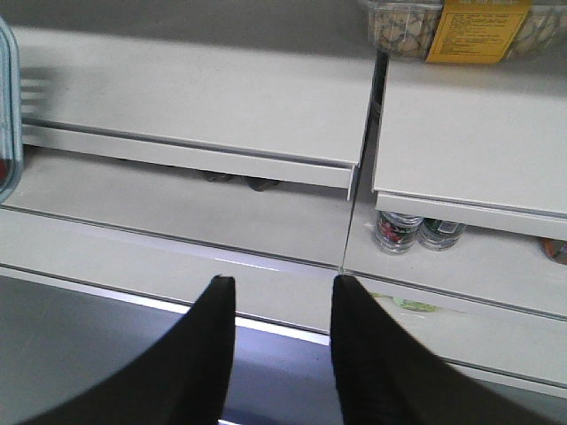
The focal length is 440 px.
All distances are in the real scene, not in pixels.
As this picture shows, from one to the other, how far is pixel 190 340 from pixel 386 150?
1.211ft

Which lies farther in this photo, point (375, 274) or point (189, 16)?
point (375, 274)

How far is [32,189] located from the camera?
81.8 cm

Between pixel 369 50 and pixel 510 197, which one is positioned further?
pixel 369 50

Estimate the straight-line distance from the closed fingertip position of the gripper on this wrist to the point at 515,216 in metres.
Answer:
0.341

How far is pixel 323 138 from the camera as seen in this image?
0.443 m

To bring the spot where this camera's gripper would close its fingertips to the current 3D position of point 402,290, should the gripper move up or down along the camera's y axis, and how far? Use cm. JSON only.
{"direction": "down", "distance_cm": 11.4}

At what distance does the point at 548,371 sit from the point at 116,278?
0.920 m

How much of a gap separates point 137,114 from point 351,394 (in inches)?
16.83

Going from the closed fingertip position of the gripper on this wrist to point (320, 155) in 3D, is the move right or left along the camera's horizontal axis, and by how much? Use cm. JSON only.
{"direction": "right", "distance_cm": 3.4}

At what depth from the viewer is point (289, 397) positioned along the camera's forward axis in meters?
1.137

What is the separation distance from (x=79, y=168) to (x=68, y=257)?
1.050 ft

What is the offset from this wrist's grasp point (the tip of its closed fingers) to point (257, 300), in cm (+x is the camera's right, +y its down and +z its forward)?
(-6.1, 19.8, 83.4)

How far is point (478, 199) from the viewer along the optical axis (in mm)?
397

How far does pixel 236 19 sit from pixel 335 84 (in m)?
0.163

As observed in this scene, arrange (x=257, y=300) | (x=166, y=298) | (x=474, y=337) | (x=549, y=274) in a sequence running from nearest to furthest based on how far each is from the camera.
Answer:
(x=549, y=274), (x=474, y=337), (x=257, y=300), (x=166, y=298)

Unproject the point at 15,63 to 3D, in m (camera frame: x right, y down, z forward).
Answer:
(-0.246, -0.121, 0.403)

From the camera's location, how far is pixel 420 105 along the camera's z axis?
1.490ft

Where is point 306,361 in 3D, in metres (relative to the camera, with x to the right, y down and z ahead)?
(0.057, 0.441, 1.172)

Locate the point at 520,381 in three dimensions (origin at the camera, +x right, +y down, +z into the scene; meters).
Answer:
(0.424, 0.335, 0.801)

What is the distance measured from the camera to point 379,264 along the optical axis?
683 mm

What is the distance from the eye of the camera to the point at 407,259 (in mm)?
681

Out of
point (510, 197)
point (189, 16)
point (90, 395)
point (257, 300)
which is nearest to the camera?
point (90, 395)

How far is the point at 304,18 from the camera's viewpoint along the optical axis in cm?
53.4

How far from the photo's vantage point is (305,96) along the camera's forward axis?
1.549 ft

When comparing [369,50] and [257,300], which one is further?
[257,300]

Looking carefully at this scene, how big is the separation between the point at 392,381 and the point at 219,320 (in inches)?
1.97
